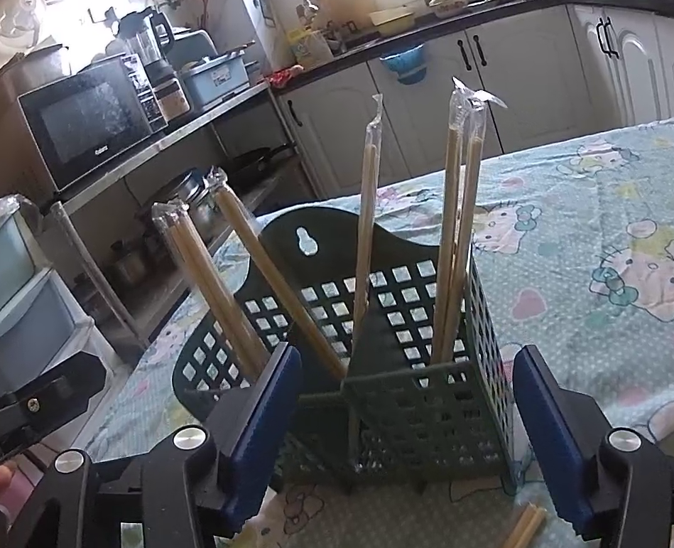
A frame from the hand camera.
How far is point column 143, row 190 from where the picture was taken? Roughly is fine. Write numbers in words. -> One thousand five hundred nineteen millimetres
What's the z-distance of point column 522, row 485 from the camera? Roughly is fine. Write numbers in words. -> Two hundred ten millimetres
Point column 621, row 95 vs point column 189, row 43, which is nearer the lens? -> Point column 621, row 95
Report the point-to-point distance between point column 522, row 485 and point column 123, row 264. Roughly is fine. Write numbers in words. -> One thousand two hundred ninety-three millimetres
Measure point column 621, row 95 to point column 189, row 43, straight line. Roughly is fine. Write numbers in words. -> One thousand six hundred thirty-one millimetres
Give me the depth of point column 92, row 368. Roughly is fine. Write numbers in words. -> One hundred sixty-four millimetres
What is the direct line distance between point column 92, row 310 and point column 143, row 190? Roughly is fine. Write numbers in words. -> Five hundred seventy-nine millimetres
